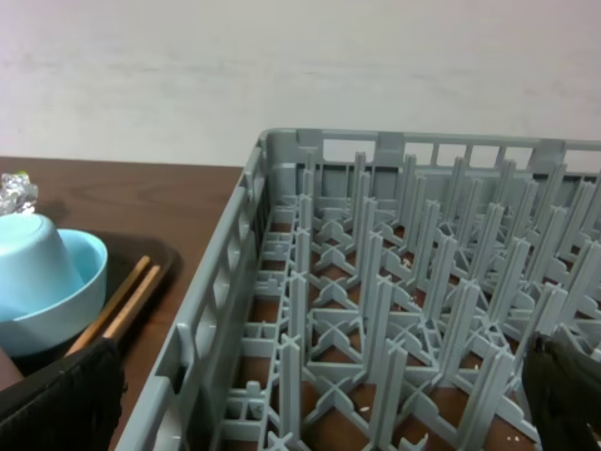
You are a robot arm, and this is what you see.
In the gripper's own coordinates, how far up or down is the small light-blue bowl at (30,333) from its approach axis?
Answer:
11.3 centimeters down
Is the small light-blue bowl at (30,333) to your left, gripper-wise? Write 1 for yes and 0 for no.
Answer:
1
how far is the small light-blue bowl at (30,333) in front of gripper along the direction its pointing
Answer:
14.8 centimeters
